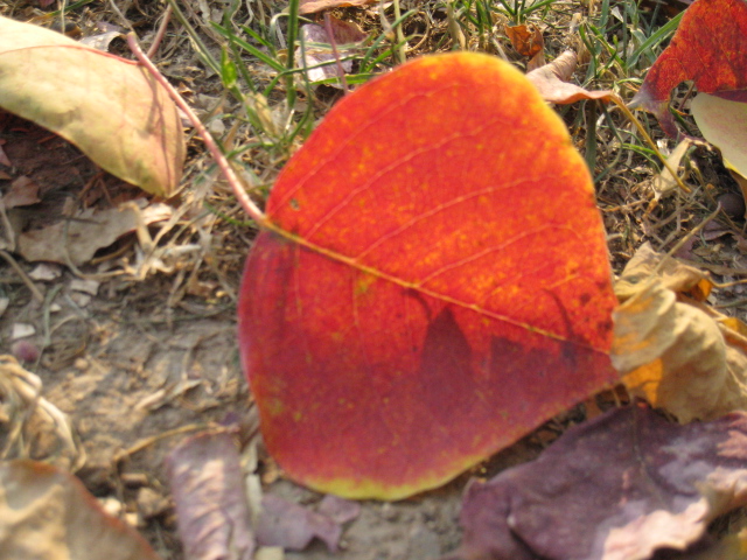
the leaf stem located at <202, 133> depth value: 12.9 centimeters
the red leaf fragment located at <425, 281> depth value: 12.0 centimeters
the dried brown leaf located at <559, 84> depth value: 15.3 centimeters
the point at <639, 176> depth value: 16.4 centimeters
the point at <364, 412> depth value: 11.9 centimeters
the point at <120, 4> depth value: 17.3 centimeters
